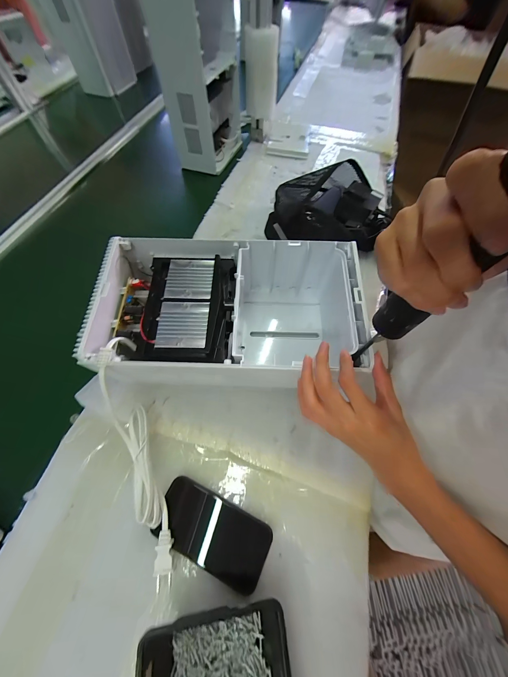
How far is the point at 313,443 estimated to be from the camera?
361 millimetres

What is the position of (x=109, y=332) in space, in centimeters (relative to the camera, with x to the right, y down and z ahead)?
(-20.1, -0.8, 33.8)

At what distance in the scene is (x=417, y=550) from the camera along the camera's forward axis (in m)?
0.395

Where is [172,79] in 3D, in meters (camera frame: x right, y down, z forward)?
(-0.209, -0.662, 0.624)

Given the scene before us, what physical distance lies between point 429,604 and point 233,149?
156.7cm

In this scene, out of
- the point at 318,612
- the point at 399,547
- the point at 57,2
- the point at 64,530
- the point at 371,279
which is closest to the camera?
the point at 318,612

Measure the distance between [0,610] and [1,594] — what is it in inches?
0.57

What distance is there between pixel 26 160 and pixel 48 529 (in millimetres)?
1357

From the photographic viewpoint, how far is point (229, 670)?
266 mm

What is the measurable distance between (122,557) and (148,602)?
5.8cm

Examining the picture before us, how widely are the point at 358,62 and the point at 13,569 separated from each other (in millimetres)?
3016

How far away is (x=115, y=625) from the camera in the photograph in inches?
11.16

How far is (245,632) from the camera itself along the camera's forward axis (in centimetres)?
27.4

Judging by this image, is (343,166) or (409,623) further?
(409,623)

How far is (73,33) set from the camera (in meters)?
0.913

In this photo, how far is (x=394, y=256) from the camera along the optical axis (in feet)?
0.542

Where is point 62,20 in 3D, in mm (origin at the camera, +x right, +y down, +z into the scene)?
(-693, -1152, 881)

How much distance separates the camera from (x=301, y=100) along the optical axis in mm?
1436

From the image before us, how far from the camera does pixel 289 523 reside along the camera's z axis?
1.079 feet

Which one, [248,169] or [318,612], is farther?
[248,169]

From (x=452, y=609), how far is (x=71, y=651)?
947 millimetres

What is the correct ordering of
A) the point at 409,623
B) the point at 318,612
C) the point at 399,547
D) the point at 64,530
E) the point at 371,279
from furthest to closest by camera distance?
the point at 409,623, the point at 371,279, the point at 399,547, the point at 64,530, the point at 318,612
